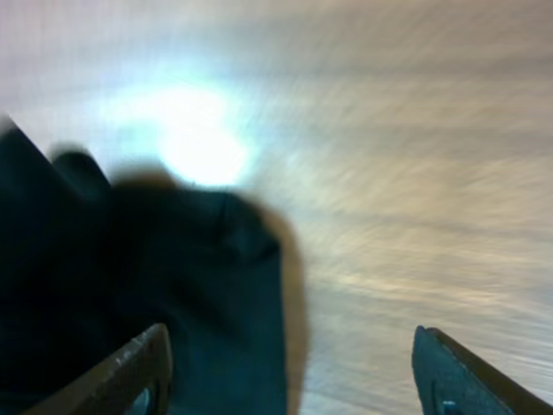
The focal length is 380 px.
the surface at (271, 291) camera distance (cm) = 28.6
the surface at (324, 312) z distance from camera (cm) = 27.4
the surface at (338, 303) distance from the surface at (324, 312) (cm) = 1.3
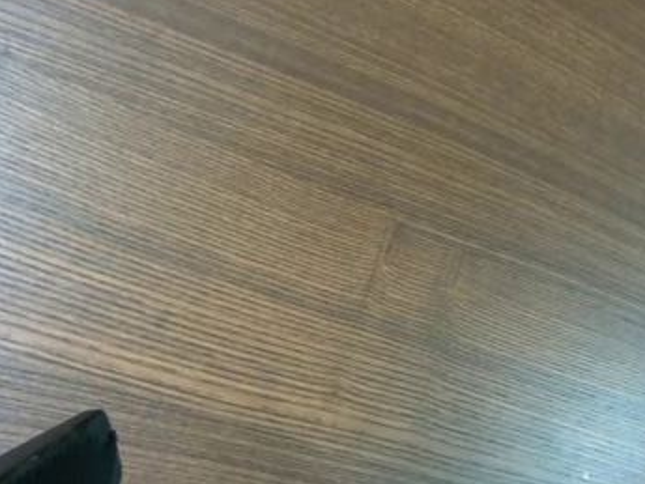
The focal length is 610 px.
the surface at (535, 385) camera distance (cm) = 28.8
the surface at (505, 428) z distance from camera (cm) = 28.2
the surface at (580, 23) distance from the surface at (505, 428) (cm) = 21.9
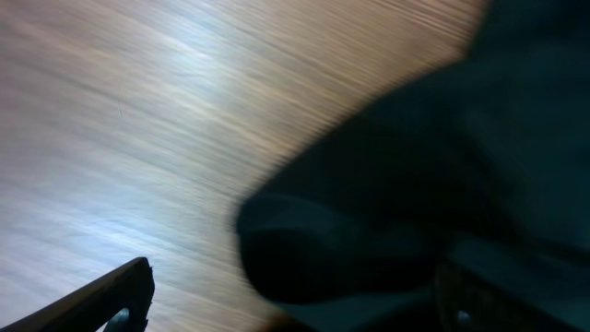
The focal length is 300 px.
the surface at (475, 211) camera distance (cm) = 17.6
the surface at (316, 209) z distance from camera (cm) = 17.4
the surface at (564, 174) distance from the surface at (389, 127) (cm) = 10.7
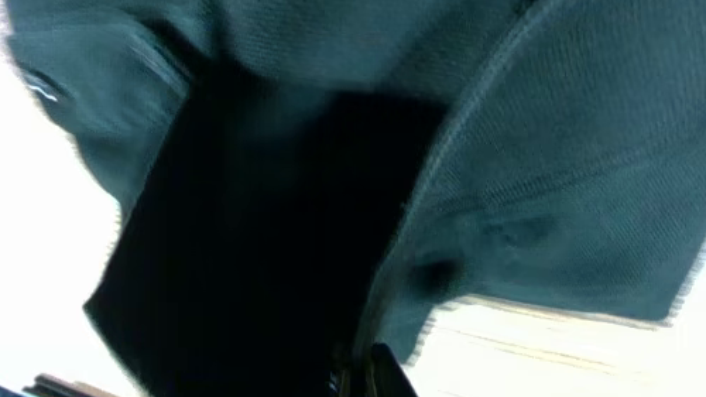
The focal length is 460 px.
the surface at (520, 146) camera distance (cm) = 12.2
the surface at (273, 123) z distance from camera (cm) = 14.2
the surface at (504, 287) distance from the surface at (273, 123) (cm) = 9.8
